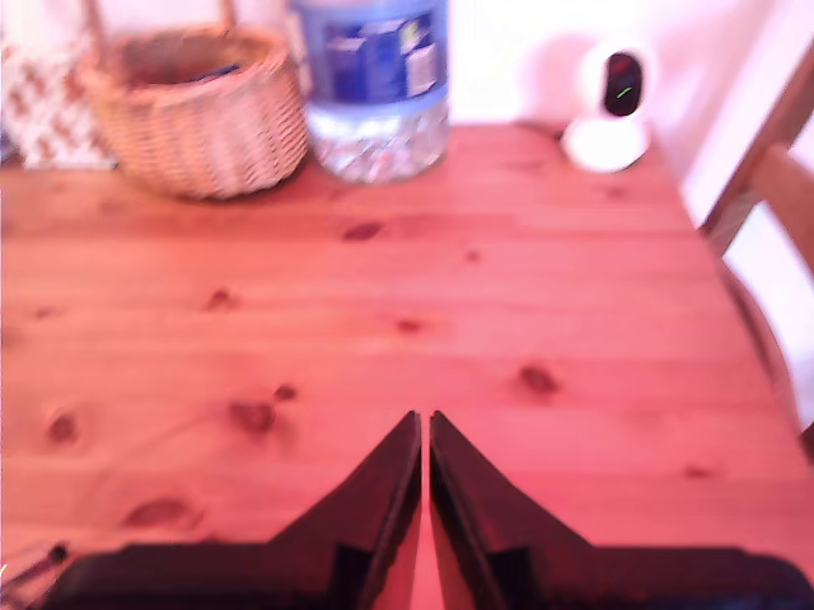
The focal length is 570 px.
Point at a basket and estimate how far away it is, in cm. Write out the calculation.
Position in the image: (224, 136)
Endpoints: (89, 99), (300, 99)
Apparent size = 300 - 89 = 211 px
Real size ~ 19.4 cm
Distance from the camera = focal length * real size / apparent size = 570 * 19.4 / 211 = 52.4 cm
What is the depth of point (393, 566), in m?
0.092
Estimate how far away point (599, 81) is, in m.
0.540
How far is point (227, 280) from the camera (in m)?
0.501
